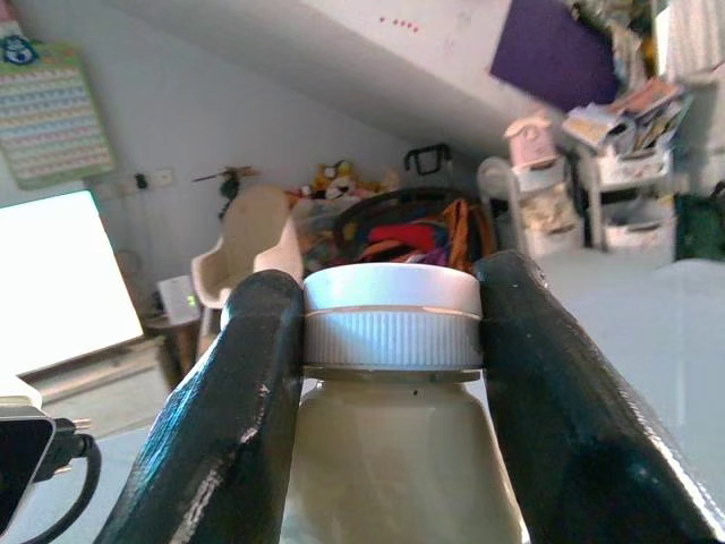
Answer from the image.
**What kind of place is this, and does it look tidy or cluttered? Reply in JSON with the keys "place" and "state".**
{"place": "indoor room with a sloped ceiling", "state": "cluttered"}

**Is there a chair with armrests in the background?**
Yes, there is.

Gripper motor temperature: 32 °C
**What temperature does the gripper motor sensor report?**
32 °C

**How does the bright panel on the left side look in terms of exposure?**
Overexposed, almost pure white.

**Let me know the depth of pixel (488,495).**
The depth is 8.1cm.

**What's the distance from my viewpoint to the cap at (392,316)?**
Close to 8.1cm.

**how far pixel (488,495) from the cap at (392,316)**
I get 3.6cm.

